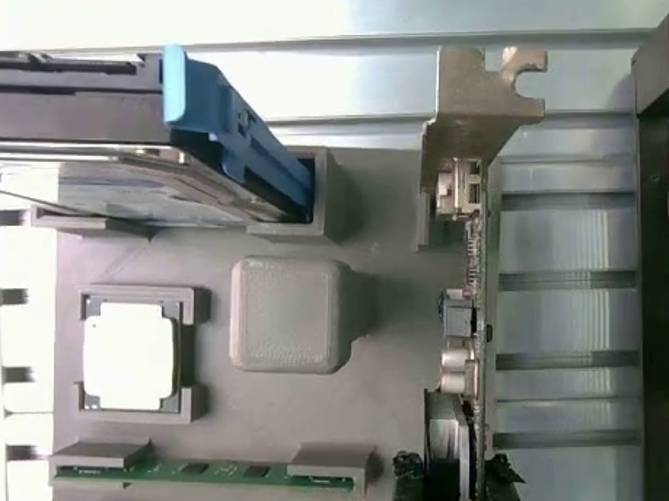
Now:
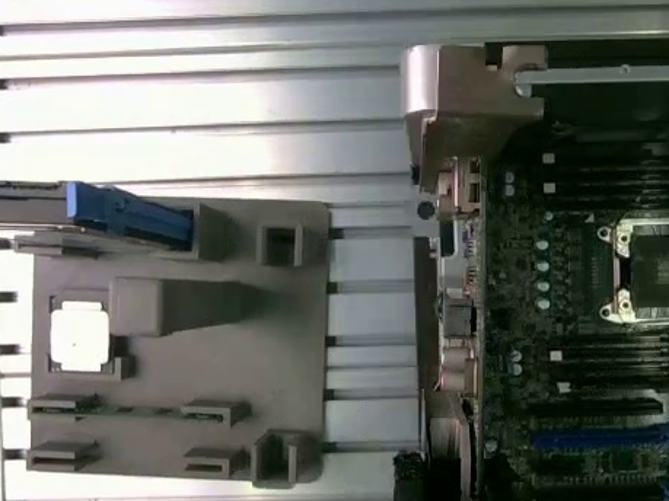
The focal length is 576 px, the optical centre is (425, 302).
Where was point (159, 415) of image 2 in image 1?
[250, 479]
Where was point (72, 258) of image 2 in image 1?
[114, 238]
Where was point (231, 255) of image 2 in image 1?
[354, 235]
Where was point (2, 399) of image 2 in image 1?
[8, 449]
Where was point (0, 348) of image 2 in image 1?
[6, 373]
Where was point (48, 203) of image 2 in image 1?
[119, 100]
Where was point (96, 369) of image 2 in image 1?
[154, 406]
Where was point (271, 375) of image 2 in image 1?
[416, 413]
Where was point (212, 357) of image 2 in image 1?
[325, 387]
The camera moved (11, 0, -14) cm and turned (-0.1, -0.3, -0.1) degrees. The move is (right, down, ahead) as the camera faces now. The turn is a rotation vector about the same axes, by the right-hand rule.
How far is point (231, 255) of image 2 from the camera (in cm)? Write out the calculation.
In image 1: (354, 235)
Lens distortion: small
Corrected for the turn = (354, 235) rotated by (0.1, 0.3, 0.1) degrees = (357, 234)
Shift in x = 357 − 231 = 126 px
Pixels from centre = 357 − 425 = -68 px
Depth = (focal length × move right − pixels from centre × move ahead) / shift = (576 × 11 − (-68) × (-14)) / 126 = (6336 − 952) / 126 = 5384 / 126 = 42.7 cm
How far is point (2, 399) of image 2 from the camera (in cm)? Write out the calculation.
In image 1: (8, 449)
Lens distortion: too large to triangulate
Depth ≈ 43.5 cm
